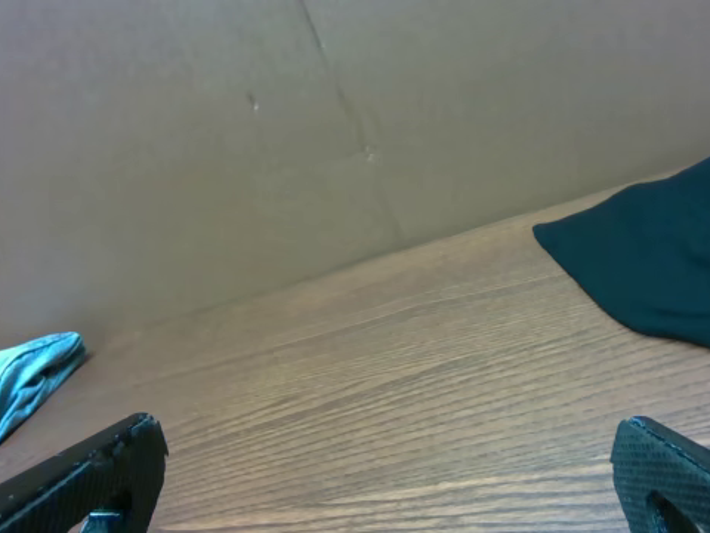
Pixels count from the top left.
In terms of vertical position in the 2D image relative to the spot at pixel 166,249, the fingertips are further down.
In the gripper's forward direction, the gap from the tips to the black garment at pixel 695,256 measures 11.5 inches.
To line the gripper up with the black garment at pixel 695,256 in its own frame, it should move 10.0 inches right and 3.5 inches down.
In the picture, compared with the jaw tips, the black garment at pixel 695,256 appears higher.
